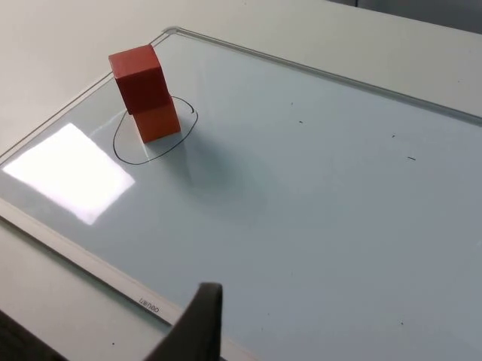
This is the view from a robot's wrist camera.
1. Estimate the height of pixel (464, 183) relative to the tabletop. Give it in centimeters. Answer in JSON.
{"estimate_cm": 0.0}
